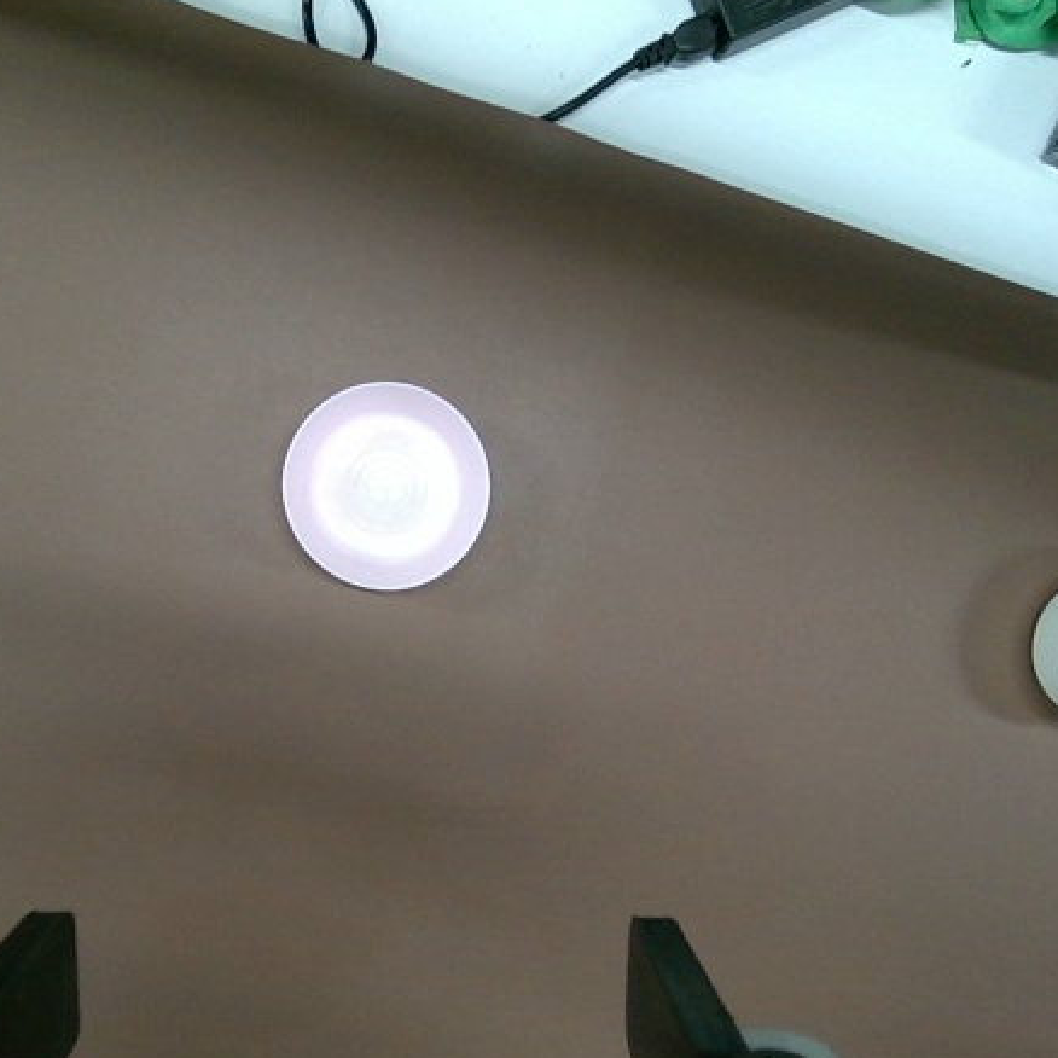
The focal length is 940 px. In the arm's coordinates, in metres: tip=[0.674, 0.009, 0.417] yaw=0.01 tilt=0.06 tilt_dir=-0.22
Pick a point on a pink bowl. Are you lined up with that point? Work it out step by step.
Pink bowl: pixel (385, 484)
Going straight down, the gripper lands at: (358, 612)
Offset right in the picture ≈ 0.019 m
Offset up in the picture ≈ 0.079 m
Picture right, in the arm's axes = (cos(yaw), sin(yaw)) = (cos(0.01), sin(0.01)) = (1.000, 0.010)
Picture up, in the arm's axes = (-sin(yaw), cos(yaw)) = (-0.010, 1.000)
Move = offset right × picture right + offset up × picture up = 0.019 × (1.000, 0.010) + 0.079 × (-0.010, 1.000) = (0.018, 0.079) m
Goal = tip + move = (0.674, 0.009) + (0.018, 0.079) = (0.692, 0.088) m
Distance to move = √(0.018² + 0.079²) = 0.081 m
Lined up (within 0.02 m)? 0.081 ≥ 0.02, so no
